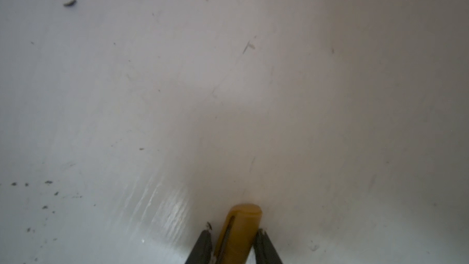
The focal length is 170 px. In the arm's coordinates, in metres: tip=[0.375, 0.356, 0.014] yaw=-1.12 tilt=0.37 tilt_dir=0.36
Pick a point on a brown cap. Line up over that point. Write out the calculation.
Brown cap: at (244, 213)
Going straight down, the gripper lands at: (231, 240)
Error right in the picture: about 0.006 m
Error up in the picture: about 0.016 m
Picture right, in the arm's axes = (cos(yaw), sin(yaw)) = (cos(-1.12), sin(-1.12)) = (0.436, -0.900)
Picture up, in the arm's axes = (-sin(yaw), cos(yaw)) = (0.900, 0.436)
Move = error right * picture right + error up * picture up = 0.006 * (0.436, -0.900) + 0.016 * (0.900, 0.436) = (0.017, 0.002) m
Target = tip + move = (0.375, 0.356) + (0.017, 0.002) = (0.392, 0.358) m
Distance to move = sqrt(0.017^2 + 0.002^2) = 0.017 m
Lined up already (within 0.02 m)? 0.017 < 0.02, so yes
